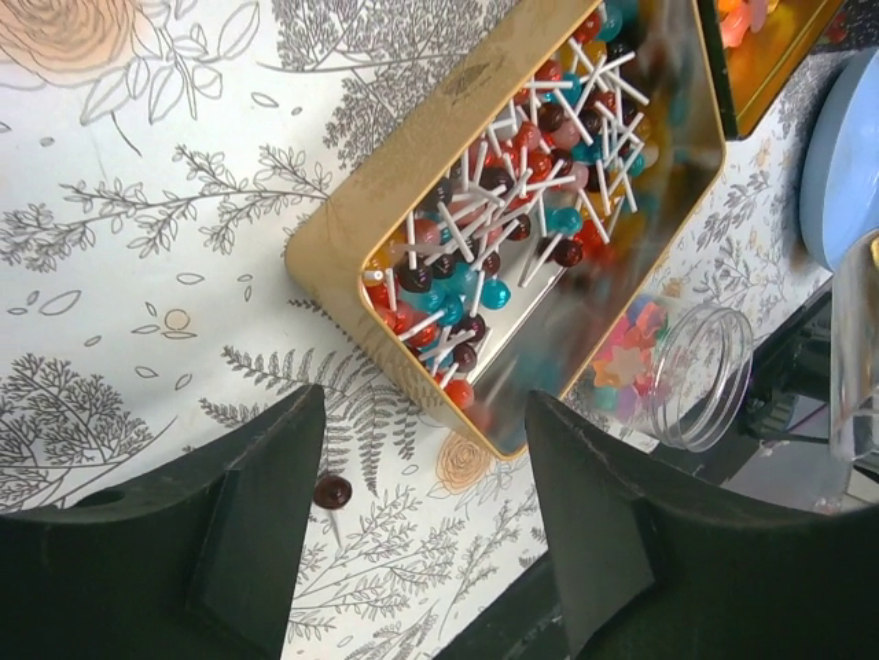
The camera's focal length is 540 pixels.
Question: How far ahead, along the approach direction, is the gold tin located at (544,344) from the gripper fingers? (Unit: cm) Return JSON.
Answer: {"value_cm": 8.0}

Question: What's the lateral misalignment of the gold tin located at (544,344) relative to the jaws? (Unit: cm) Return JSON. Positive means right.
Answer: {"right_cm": 5.6}

